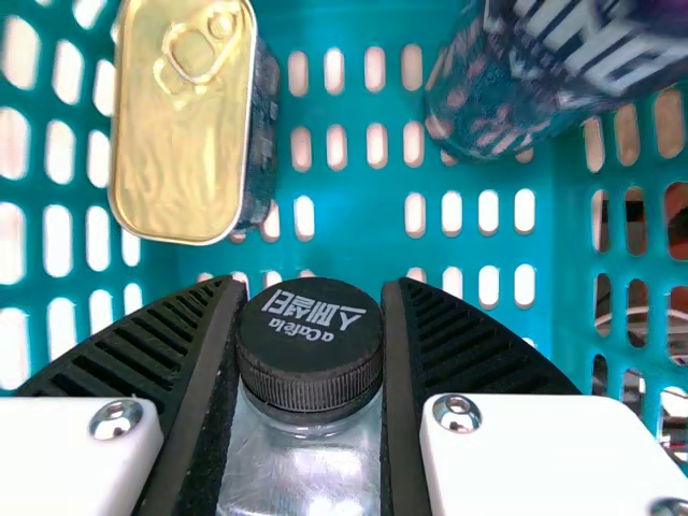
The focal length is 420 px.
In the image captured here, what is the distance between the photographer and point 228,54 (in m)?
0.160

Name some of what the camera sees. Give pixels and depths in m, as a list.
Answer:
- coffee bottle (306, 425): 0.100 m

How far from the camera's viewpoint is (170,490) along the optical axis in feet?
0.200

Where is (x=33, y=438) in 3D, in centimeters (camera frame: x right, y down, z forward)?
(-4.5, 2.7, 6.1)

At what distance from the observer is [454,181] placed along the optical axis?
207mm

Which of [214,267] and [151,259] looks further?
[214,267]

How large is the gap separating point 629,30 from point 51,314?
7.11 inches

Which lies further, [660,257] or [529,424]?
[660,257]

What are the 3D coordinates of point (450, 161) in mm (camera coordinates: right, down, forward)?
(52, -44, 206)

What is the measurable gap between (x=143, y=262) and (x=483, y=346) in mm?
160

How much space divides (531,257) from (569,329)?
3.8cm

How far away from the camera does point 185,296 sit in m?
0.111

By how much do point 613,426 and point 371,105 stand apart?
0.577 ft

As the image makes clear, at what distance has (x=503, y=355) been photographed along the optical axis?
8.9 centimetres

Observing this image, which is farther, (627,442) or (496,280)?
(496,280)

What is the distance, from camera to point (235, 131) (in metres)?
0.162

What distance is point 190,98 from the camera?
0.163 meters

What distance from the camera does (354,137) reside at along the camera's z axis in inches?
8.20
